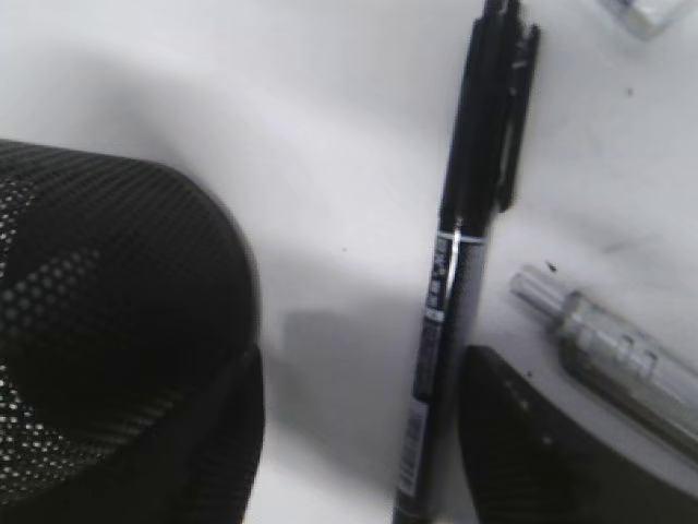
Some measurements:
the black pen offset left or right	Right by 0.026 metres
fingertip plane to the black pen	0.014 metres
